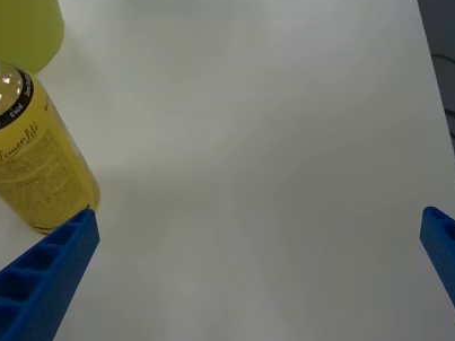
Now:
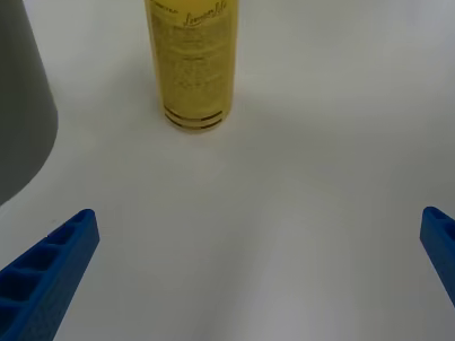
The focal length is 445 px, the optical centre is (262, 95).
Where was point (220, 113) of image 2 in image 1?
[88, 207]
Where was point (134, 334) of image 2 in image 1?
out of view
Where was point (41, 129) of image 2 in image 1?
out of view
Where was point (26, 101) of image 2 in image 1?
out of view
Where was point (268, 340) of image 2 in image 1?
out of view
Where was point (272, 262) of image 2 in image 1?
[182, 336]
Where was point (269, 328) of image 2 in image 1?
out of view
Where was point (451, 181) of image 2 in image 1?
[324, 186]
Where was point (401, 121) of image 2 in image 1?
[267, 145]
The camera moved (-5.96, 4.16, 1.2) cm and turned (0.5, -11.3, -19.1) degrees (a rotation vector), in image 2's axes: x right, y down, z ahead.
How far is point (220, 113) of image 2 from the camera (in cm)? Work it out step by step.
In image 1: (88, 207)
Lens distortion: small
Without the rotation = (88, 207) rotated by (-0.5, 11.3, 19.1) degrees = (156, 159)
Disparity in x = 156 - 220 = -64 px
Pixels from centre = 156 - 262 = -106 px
Depth = (focal length · move right - pixels from centre · move ahead) / disparity = (445 · (-5.96) - (-106) · 1.2) / (-64) = (-2652.2 - (-127.2)) / (-64) = -2525 / (-64) = 39.5 cm
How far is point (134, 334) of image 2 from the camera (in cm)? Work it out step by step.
In image 1: out of view, so can't triangulate
Depth ≈ 29.6 cm
